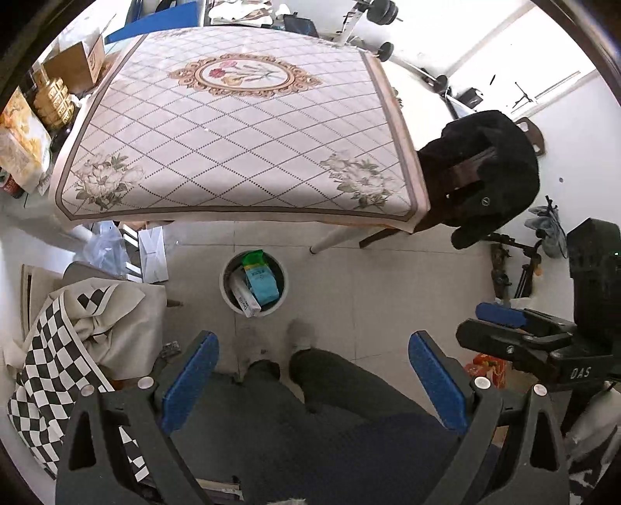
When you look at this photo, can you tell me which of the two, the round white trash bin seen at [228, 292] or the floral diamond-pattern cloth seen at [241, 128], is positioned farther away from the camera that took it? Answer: The round white trash bin.
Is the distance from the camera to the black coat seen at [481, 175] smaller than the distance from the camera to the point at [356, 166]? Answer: No.
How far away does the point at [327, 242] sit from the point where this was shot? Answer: 101.6 cm.
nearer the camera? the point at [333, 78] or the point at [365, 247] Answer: The point at [333, 78].
